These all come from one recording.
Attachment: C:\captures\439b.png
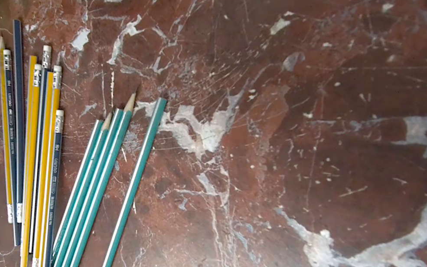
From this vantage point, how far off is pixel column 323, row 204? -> 19.3 centimetres.
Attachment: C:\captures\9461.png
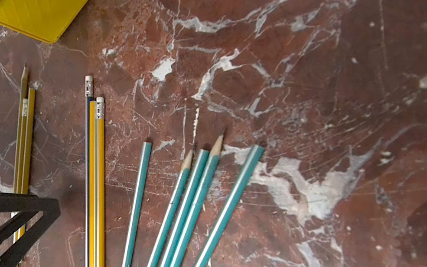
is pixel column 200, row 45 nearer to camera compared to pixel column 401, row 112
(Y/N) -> N
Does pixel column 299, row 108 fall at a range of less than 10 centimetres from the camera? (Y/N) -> N
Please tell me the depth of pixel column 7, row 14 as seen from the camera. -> I'd estimate 23.2 centimetres.
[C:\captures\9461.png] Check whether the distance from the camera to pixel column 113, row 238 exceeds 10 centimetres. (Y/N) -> Y
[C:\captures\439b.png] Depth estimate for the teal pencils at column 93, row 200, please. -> Around 23.0 centimetres.
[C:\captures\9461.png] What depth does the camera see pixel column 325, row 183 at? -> It's roughly 18.7 centimetres from the lens.
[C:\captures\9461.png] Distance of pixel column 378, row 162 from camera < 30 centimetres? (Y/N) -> Y
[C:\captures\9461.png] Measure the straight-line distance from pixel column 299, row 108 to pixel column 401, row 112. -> Approximately 4.6 centimetres.
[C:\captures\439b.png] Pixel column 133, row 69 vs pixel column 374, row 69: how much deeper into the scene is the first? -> About 3.9 centimetres further away.
